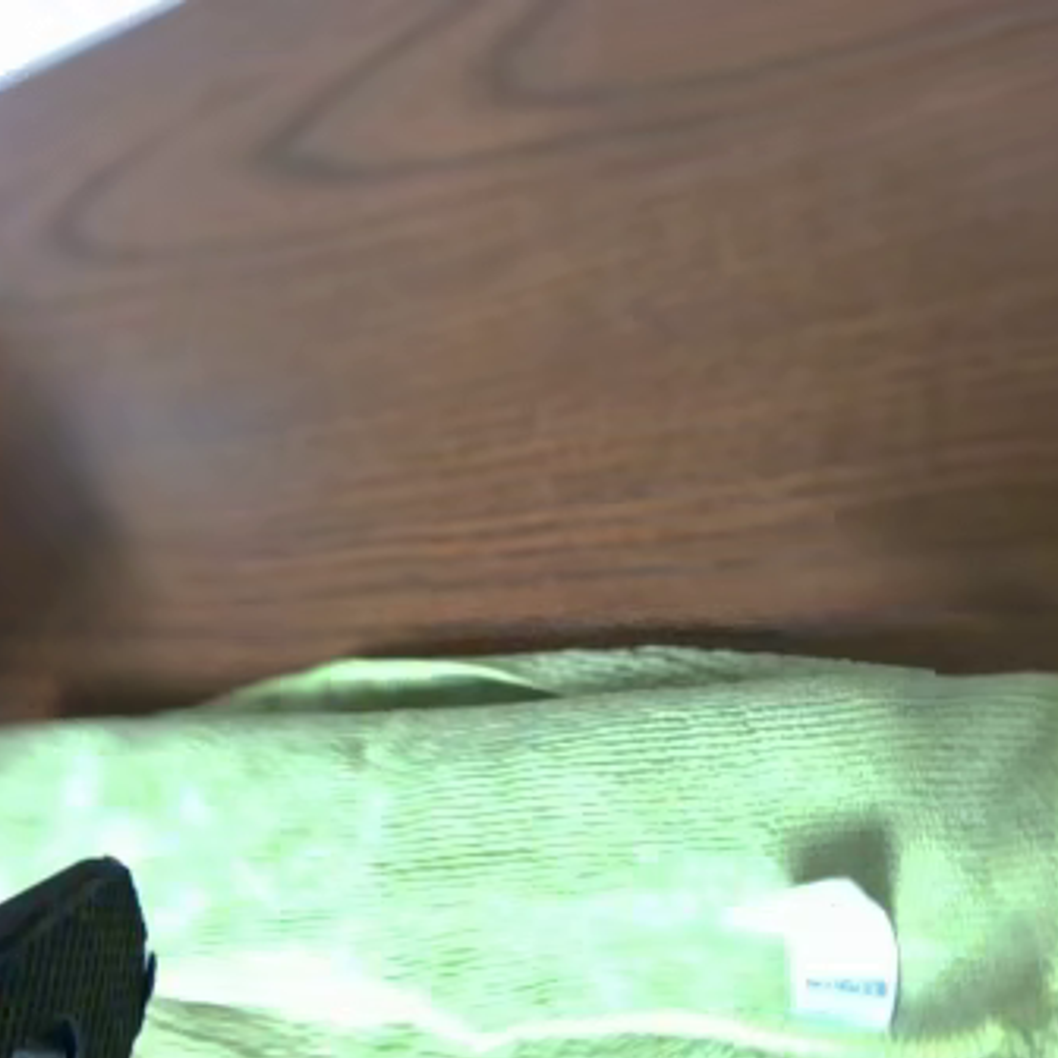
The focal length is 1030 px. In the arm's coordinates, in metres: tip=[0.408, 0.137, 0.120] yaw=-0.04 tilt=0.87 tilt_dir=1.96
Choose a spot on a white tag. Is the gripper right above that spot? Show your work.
White tag: pixel (832, 924)
Spot straight below the gripper: (868, 934)
Gap right in the picture ~ -0.006 m
Gap up in the picture ~ 0.002 m
Picture right, in the arm's axes = (cos(yaw), sin(yaw)) = (cos(-0.04), sin(-0.04)) = (0.999, -0.040)
Picture up, in the arm's axes = (-sin(yaw), cos(yaw)) = (0.040, 0.999)
Move = gap right * picture right + gap up * picture up = -0.006 * (0.999, -0.040) + 0.002 * (0.040, 0.999) = (-0.006, 0.002) m
Target = tip + move = (0.408, 0.137) + (-0.006, 0.002) = (0.402, 0.139) m
Length of the move = sqrt((-0.006)**2 + 0.002**2) = 0.006 m
Lined up (within 0.02 m)? 0.006 < 0.02, so yes
